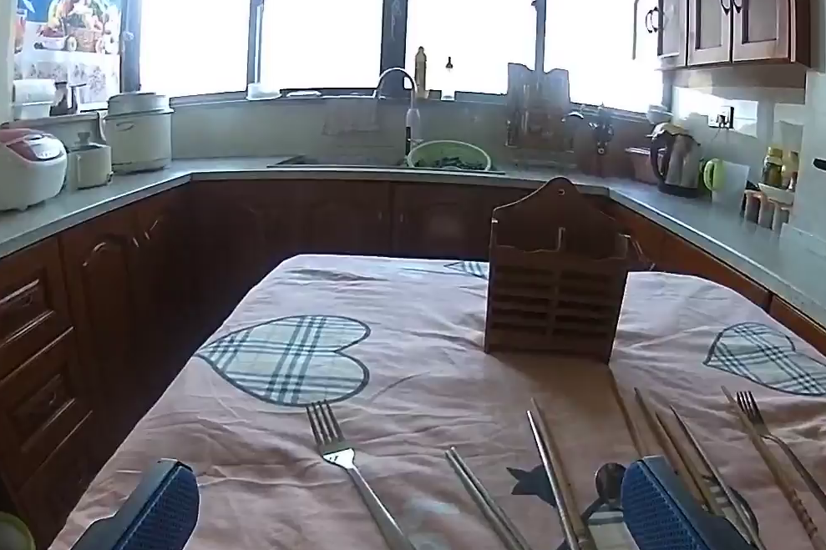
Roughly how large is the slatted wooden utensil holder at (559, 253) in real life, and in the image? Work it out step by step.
True span ~ 20.0 cm
Edges: (550, 351), (566, 179)
Span in the image = sqrt((566 - 550)**2 + (351 - 179)**2) = 173 px
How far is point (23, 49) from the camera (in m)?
1.398
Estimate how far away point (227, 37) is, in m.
2.338
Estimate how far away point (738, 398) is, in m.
0.479
